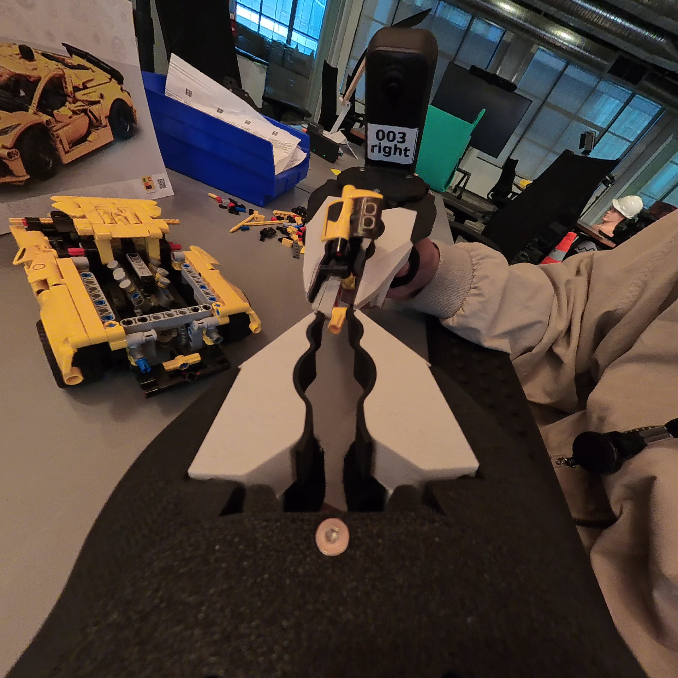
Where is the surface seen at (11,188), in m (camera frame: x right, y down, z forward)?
(-0.291, -0.134, 0.253)

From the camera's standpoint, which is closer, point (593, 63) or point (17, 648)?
point (17, 648)

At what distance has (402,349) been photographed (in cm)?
10.4

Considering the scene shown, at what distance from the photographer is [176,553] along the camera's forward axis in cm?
4.7

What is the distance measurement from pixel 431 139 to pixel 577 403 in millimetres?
1229

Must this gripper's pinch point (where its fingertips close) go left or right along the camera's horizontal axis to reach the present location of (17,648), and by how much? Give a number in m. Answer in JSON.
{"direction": "left", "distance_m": 0.124}

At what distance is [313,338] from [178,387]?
146 millimetres

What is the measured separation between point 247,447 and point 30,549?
149 mm

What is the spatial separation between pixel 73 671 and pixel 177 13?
1.577 meters

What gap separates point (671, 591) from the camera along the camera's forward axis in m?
0.169

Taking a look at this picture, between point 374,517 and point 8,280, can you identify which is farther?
point 8,280

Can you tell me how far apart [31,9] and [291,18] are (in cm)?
669.3

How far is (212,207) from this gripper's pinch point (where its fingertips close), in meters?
0.389

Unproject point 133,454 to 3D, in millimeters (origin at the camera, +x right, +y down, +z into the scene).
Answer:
(-122, 68, 169)

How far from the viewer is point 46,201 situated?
281 millimetres

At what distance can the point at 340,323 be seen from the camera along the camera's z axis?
5.96 inches

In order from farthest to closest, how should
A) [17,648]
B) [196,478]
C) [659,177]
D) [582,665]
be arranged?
[659,177] > [17,648] > [196,478] > [582,665]

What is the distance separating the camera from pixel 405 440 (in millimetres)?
71

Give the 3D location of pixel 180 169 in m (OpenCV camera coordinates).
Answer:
(-0.268, -0.287, 0.482)

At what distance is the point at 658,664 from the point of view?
0.178 metres

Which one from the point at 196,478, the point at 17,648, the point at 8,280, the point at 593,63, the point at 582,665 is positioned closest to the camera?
the point at 582,665

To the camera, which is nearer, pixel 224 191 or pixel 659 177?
pixel 224 191

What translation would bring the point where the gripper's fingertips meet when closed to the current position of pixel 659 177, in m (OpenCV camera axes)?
(5.407, -2.705, 4.647)

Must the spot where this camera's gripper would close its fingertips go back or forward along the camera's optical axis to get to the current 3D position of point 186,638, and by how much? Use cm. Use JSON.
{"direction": "back", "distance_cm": 11.3}

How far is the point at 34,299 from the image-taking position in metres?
0.220

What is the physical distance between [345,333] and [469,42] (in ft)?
23.396

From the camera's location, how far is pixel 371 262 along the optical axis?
0.165 meters
